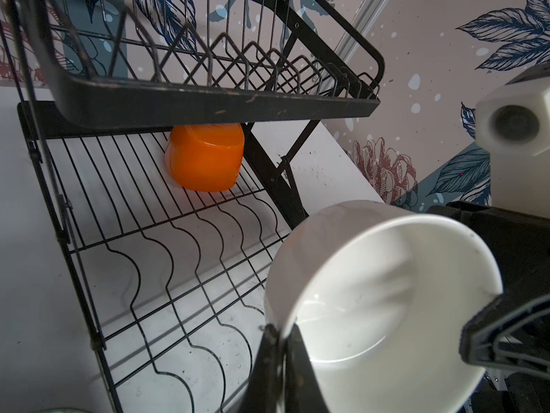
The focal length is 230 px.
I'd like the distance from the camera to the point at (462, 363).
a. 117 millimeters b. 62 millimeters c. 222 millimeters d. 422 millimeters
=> a.
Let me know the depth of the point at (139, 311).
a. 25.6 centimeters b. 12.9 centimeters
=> a.
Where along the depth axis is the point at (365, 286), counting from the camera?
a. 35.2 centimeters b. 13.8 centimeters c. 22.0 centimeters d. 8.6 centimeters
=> b.
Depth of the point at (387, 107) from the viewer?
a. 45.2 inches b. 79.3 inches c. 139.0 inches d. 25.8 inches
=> d.
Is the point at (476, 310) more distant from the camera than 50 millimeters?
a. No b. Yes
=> b.
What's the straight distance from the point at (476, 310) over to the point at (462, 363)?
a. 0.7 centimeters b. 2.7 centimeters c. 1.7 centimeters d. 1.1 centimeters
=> b.
